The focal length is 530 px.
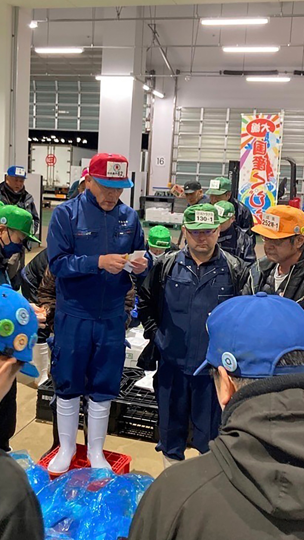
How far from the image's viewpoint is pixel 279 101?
707 inches

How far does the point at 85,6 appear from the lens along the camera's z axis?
295 inches

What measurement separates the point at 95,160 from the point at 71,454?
1.72 metres

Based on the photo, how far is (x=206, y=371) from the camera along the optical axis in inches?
102

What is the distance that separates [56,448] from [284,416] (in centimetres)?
268

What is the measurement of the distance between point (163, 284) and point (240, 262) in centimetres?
46

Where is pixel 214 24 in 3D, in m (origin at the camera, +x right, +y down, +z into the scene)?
(1.11, -4.39, 9.38)

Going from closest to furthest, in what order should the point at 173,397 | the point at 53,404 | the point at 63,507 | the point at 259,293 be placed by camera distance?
the point at 259,293
the point at 63,507
the point at 173,397
the point at 53,404

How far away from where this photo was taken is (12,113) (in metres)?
7.63

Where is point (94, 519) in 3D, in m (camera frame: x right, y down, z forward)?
(-0.26, 1.11, 2.36)

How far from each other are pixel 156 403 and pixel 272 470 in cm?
291

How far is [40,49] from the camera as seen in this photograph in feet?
36.7

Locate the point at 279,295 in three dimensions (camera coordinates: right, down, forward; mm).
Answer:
(697, 137, 2927)

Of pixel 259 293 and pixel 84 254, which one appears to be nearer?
pixel 259 293

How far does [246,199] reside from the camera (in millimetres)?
8478

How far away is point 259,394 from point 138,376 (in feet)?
11.0

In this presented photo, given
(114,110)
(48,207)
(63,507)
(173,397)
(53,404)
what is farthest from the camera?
(48,207)

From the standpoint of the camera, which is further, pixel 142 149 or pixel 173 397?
pixel 142 149

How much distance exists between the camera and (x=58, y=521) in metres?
2.38

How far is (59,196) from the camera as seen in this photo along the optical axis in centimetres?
1744

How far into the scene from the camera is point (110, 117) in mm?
13656

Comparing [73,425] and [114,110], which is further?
[114,110]

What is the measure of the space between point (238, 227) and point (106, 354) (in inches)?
121
